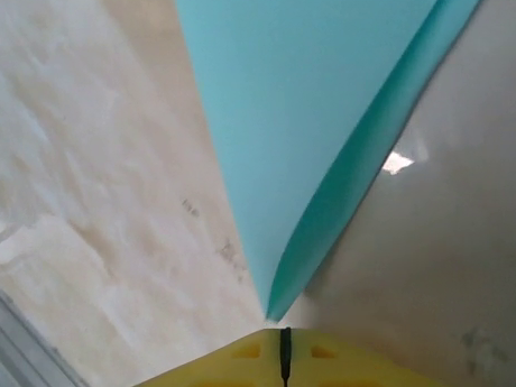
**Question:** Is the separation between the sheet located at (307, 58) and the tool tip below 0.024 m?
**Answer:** No

